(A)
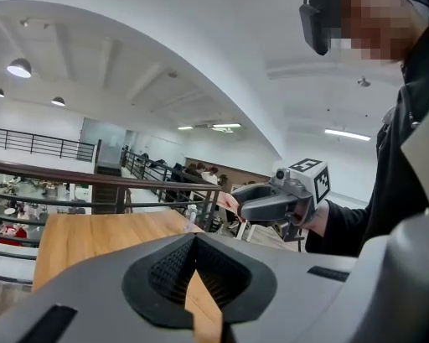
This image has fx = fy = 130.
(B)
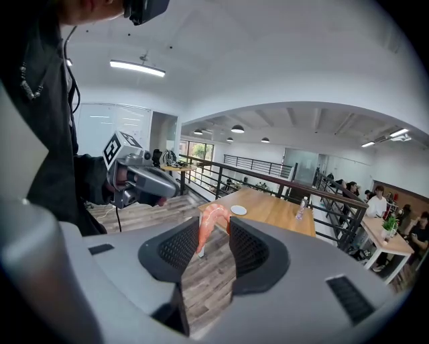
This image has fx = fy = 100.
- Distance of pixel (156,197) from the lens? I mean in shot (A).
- 255 centimetres, roughly.
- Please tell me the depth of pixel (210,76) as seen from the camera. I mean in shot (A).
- About 98 centimetres from the camera.
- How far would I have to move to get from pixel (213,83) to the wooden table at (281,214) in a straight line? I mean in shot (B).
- It comes to 259 centimetres.
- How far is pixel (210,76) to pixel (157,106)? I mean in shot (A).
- Somewhere around 416 centimetres.
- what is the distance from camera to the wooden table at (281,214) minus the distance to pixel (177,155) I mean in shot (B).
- Around -216 centimetres, I think.
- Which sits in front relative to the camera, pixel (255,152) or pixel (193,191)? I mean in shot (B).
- Pixel (193,191), I think.
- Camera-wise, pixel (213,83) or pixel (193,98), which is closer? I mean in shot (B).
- Pixel (213,83).
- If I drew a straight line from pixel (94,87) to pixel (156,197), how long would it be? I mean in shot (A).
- Somewhere around 451 centimetres.
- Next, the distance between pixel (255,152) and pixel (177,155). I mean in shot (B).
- 482 centimetres
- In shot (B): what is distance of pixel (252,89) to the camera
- Its depth is about 123 centimetres.
